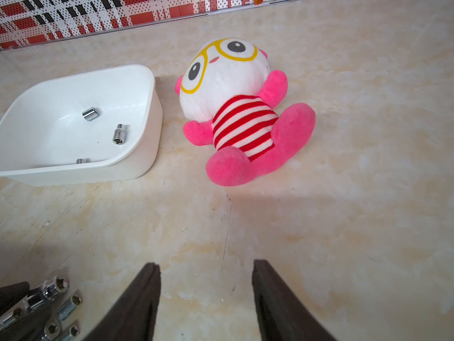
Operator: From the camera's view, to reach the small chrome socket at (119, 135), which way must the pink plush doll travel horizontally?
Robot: left
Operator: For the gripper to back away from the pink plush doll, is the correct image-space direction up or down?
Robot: down
